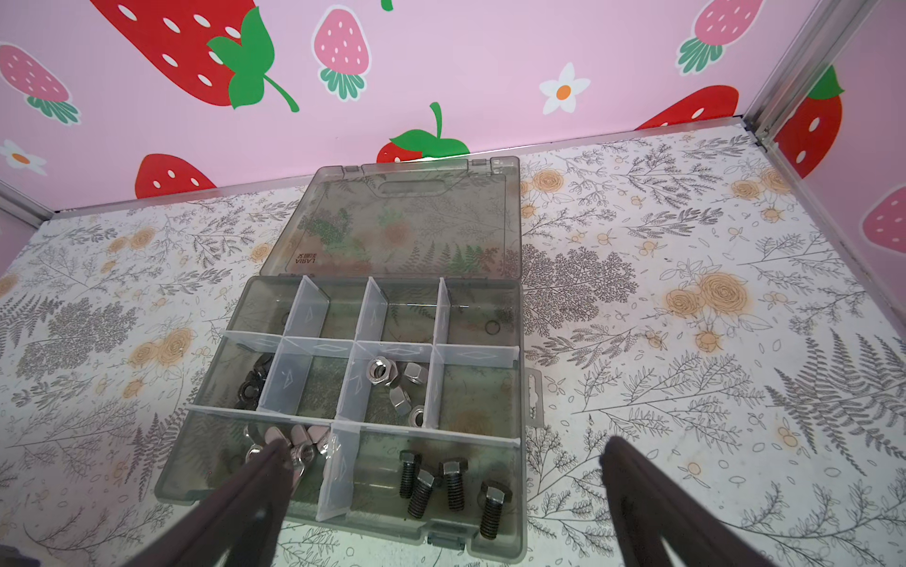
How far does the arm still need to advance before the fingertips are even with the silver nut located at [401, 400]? 14.6 cm
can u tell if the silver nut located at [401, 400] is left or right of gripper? left
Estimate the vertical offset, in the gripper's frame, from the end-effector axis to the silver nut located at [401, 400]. 13.3 cm down
